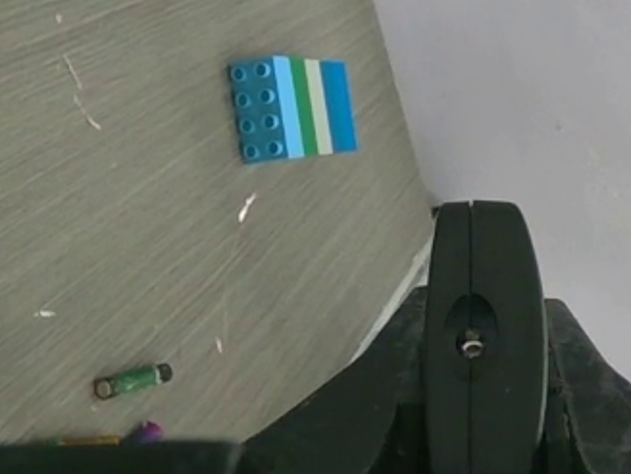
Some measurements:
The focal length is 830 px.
<question>Which has the larger depth value, the surface at column 324, row 24 or the surface at column 408, row 394? Reply in plain English.</question>
<answer>The surface at column 324, row 24 is further away.</answer>
<question>Which has the larger depth value, the surface at column 578, row 336 or the surface at column 314, row 68? Reply in plain English.</question>
<answer>The surface at column 314, row 68 is further away.</answer>
<question>Which has the larger depth value, the surface at column 528, row 27 or the surface at column 120, row 355? Reply in plain English.</question>
<answer>The surface at column 528, row 27 is further away.</answer>
<question>distance camera the surface at column 393, row 228
Round it. Reply in plain English.</question>
<answer>Approximately 73 centimetres.</answer>
<question>Please estimate how far the surface at column 324, row 24 lies from the surface at column 314, row 68. Round it. Reply in plain English.</question>
<answer>Around 10 centimetres, point to point.</answer>
<question>Could you work out the distance between the surface at column 528, row 27 and the surface at column 408, row 394? Round it. Reply in plain English.</question>
<answer>Straight line: 69 centimetres.</answer>
